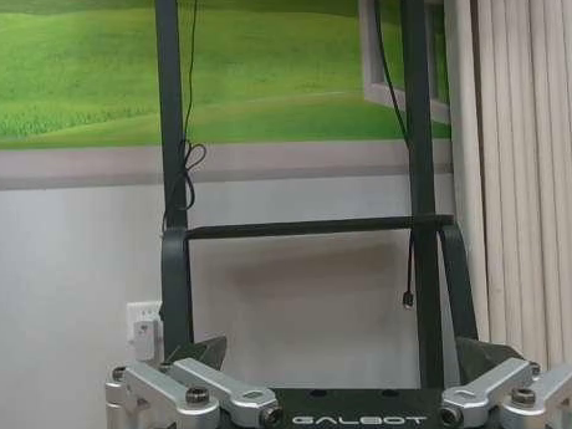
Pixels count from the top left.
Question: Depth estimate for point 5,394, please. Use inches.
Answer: 33.3

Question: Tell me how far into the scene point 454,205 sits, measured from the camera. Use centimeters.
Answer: 90.1

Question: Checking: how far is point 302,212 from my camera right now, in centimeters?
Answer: 88.9

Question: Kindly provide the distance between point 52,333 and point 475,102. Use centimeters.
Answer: 92.6

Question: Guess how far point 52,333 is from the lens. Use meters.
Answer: 0.852

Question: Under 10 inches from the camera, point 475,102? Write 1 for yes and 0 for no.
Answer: 0

